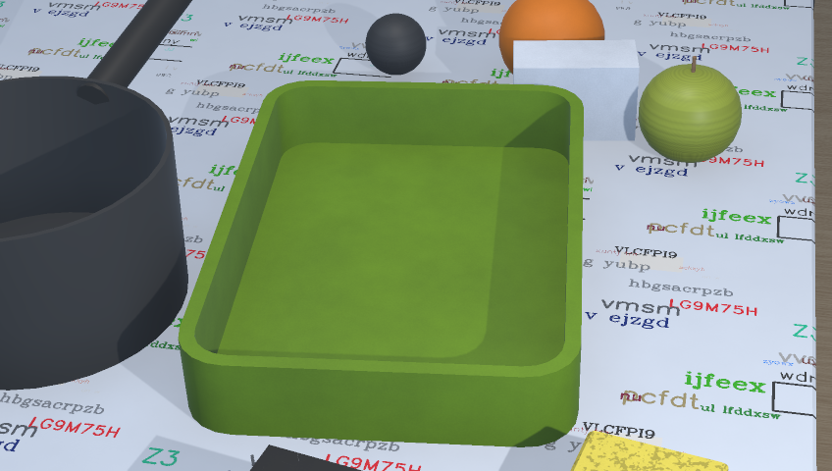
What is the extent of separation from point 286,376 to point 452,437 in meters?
0.087

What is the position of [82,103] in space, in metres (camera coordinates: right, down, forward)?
(-0.193, -0.077, 0.865)

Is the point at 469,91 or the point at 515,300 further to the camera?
the point at 469,91

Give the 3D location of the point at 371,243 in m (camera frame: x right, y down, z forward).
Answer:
(-0.026, 0.005, 0.873)

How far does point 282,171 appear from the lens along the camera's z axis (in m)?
0.942

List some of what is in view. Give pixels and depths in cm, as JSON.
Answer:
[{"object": "tray", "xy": [396, 268], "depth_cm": 85.2}, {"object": "block", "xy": [587, 78], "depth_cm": 94.1}]

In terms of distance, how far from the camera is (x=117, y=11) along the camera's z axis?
45.17 inches

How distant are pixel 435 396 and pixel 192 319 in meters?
0.131

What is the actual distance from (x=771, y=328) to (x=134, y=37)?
15.89 inches

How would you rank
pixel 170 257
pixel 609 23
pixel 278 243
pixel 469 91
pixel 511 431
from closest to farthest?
pixel 511 431 < pixel 170 257 < pixel 278 243 < pixel 469 91 < pixel 609 23

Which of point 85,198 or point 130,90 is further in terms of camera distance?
point 85,198

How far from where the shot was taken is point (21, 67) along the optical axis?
107.6cm

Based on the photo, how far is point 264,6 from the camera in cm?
114.6

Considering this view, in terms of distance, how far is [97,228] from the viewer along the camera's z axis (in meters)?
0.743

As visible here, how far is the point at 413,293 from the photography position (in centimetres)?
83.1

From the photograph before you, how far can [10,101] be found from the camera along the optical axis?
864 mm

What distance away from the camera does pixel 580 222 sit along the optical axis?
2.659 feet

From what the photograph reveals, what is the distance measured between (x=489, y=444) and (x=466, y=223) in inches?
7.53
